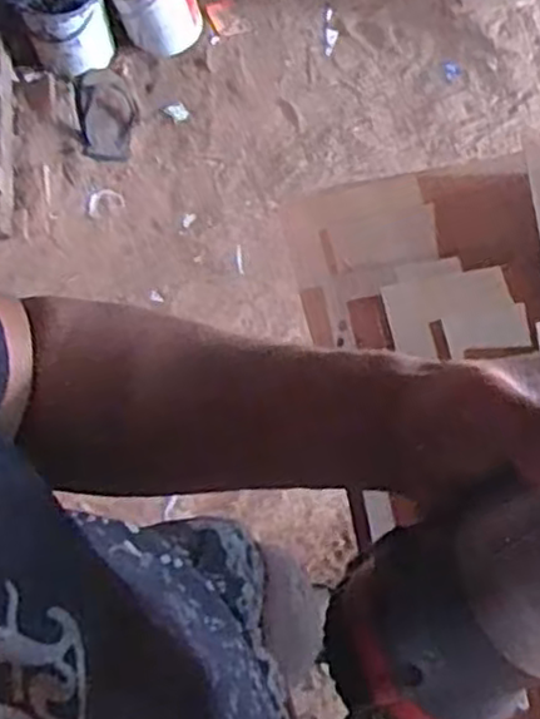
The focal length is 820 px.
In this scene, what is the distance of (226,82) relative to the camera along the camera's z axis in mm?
1743

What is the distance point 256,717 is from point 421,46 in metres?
1.632

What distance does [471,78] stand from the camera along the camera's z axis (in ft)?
5.723

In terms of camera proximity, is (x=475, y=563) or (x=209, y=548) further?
(x=209, y=548)

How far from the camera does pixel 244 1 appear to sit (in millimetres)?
1771

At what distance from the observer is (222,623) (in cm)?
48.9

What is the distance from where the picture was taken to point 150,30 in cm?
166.9

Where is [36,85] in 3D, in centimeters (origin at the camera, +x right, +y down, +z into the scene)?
(-46.9, -55.7, 164.6)

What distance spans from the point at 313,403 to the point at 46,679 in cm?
14.4

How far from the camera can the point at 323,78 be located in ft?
5.751

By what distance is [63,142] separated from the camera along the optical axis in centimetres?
166.2

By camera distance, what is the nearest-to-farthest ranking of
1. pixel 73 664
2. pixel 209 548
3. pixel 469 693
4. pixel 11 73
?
pixel 73 664, pixel 469 693, pixel 209 548, pixel 11 73

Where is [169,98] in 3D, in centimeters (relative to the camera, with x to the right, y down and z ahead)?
(-21.5, -56.2, 172.2)

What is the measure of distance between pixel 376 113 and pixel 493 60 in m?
0.305

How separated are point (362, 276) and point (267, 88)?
1.162m

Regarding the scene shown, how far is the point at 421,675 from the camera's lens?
0.311m

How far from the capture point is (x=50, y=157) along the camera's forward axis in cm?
165.0

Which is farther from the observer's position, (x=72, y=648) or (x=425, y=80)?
(x=425, y=80)

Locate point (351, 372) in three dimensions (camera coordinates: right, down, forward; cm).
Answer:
(3.6, 0.5, 35.4)

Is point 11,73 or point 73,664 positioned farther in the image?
point 11,73

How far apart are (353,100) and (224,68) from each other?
29.3 cm

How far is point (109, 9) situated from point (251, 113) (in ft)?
1.162

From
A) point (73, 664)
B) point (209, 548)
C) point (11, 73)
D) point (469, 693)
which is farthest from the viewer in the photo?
point (11, 73)
